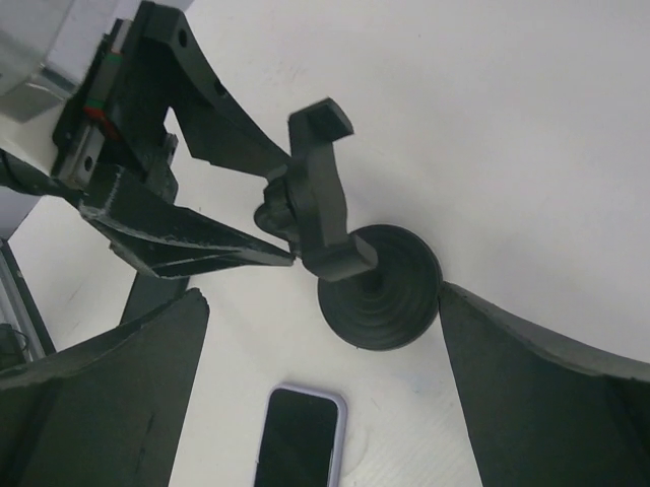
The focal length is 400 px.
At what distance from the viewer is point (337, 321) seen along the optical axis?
0.356 metres

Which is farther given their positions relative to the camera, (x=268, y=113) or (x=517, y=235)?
(x=268, y=113)

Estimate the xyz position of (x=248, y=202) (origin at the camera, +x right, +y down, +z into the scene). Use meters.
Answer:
(-0.088, -0.053, 0.450)

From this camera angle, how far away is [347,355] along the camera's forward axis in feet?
1.159

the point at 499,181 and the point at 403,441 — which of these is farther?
the point at 499,181

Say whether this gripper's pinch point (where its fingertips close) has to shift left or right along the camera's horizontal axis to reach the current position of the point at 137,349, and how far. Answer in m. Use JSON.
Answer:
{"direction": "left", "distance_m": 0.044}

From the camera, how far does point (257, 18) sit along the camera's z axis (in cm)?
53.6

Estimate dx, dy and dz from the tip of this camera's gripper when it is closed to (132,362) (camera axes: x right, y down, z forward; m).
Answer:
(-0.044, 0.009, -0.057)

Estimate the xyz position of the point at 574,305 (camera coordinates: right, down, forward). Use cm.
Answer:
(18.5, 4.2, 29.2)

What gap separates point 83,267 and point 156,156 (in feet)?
1.371

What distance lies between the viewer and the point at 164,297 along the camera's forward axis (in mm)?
447

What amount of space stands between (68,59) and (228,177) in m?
0.367

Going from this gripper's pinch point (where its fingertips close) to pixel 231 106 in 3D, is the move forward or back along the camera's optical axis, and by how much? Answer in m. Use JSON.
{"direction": "forward", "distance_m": 0.063}

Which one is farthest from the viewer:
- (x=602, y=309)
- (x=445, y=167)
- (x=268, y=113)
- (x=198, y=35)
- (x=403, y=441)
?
(x=198, y=35)

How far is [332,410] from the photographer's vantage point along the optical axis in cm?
33.6

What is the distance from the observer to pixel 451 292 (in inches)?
5.42

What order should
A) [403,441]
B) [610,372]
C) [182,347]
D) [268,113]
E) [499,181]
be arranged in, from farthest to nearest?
[268,113] > [499,181] > [403,441] > [182,347] > [610,372]

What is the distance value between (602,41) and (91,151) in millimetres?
401

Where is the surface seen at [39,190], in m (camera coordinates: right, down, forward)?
(-0.136, -0.028, 0.185)

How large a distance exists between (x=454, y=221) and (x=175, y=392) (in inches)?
11.27

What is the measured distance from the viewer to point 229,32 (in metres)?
0.553

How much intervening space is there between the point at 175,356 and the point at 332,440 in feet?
0.827

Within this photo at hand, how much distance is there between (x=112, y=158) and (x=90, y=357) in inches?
5.19

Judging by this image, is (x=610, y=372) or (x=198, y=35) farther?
(x=198, y=35)

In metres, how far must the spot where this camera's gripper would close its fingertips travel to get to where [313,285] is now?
0.238

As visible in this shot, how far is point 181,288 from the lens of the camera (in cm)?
44.6

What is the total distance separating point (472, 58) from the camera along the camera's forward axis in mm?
384
